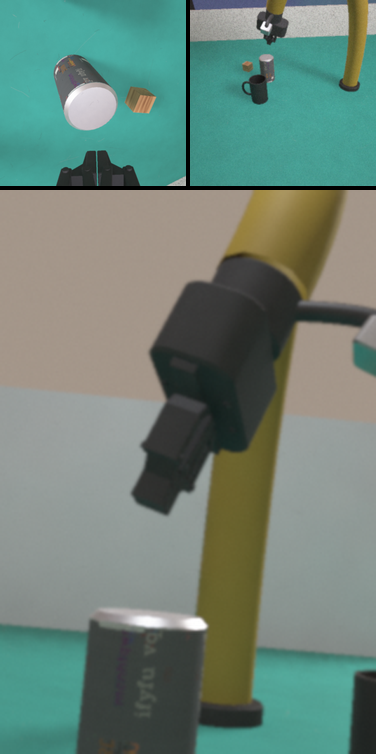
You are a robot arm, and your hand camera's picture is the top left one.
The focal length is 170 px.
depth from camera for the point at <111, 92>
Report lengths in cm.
Around 19.6 cm.
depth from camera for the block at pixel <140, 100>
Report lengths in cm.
Around 32.6 cm.
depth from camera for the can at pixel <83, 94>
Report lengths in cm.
Around 18.5 cm.
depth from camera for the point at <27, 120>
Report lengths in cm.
Around 31.9 cm.
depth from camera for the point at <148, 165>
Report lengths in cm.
Around 50.7 cm.
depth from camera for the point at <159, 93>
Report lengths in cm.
Around 38.7 cm.
